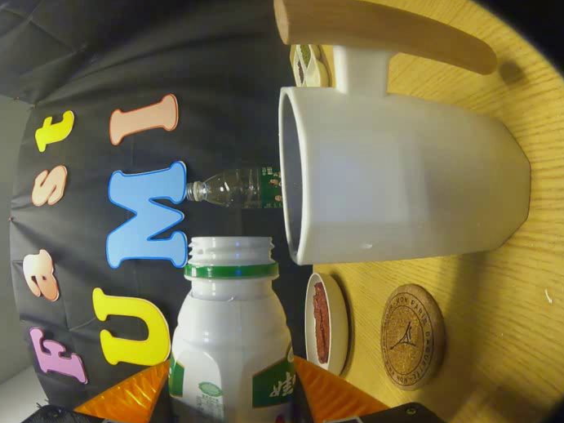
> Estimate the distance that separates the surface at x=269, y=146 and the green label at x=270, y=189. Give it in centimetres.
52.4 centimetres
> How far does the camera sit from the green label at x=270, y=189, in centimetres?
28.9 centimetres
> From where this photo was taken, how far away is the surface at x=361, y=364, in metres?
0.227 metres
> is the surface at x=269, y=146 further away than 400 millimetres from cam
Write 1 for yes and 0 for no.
1
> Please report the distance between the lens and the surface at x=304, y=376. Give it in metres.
0.100 metres
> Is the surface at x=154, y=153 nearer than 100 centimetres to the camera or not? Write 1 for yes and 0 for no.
1
